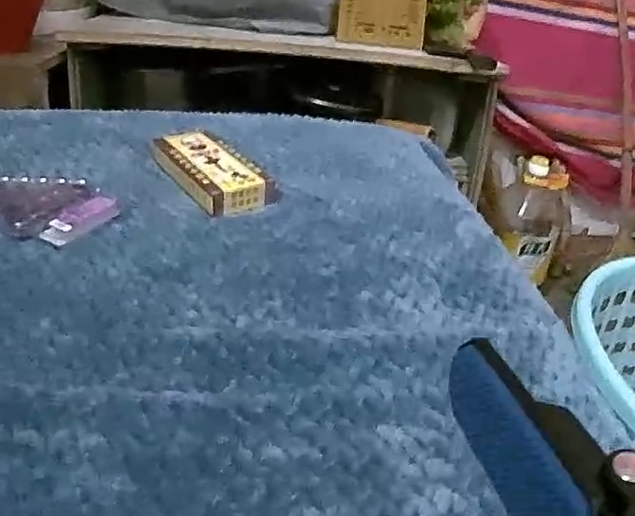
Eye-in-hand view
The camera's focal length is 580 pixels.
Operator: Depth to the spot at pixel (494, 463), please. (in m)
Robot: 0.10 m.
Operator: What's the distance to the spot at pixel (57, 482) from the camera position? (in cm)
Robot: 21 cm.
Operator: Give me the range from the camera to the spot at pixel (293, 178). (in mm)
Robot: 508 mm.
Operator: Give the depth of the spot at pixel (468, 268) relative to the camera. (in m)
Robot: 0.40 m.
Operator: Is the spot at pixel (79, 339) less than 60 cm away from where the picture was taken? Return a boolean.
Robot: True
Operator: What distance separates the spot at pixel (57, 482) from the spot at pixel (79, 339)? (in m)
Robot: 0.10 m.
